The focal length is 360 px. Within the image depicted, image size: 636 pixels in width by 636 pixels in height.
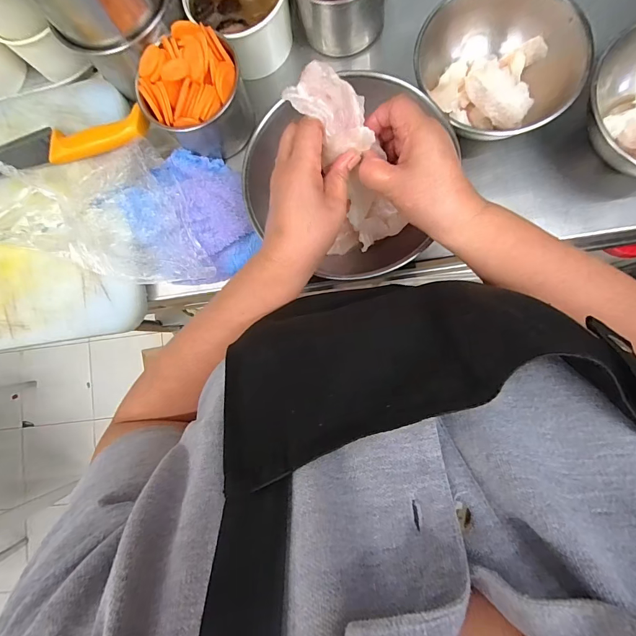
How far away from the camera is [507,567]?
0.417ft

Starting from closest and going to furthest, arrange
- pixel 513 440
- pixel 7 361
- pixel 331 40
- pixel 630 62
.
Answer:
pixel 513 440
pixel 630 62
pixel 331 40
pixel 7 361

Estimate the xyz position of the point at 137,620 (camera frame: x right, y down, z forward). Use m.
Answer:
(-0.060, 0.101, 0.121)

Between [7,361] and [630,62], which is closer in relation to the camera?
[630,62]

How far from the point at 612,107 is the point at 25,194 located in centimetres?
72.8

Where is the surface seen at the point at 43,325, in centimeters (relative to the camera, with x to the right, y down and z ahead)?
(-36.2, 1.0, 47.8)

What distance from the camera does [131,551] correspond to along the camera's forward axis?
0.456 feet

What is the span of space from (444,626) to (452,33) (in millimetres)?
499

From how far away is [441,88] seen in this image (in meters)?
0.416

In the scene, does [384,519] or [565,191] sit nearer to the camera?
[384,519]

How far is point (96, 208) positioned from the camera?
45.5 cm

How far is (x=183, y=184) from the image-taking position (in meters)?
0.457

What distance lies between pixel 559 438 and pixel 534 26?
0.461 metres

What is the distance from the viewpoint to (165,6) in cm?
41.5

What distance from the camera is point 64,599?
130mm

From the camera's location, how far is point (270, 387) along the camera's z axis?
0.658 feet

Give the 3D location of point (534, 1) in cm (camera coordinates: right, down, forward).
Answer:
(22.7, -33.3, 38.3)

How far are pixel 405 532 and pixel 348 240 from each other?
13.08 inches

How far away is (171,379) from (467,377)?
23.0cm

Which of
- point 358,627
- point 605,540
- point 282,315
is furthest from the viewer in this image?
point 282,315

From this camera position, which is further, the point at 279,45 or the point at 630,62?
the point at 279,45

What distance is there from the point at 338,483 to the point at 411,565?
39 millimetres

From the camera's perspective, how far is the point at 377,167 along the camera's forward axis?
0.993 ft
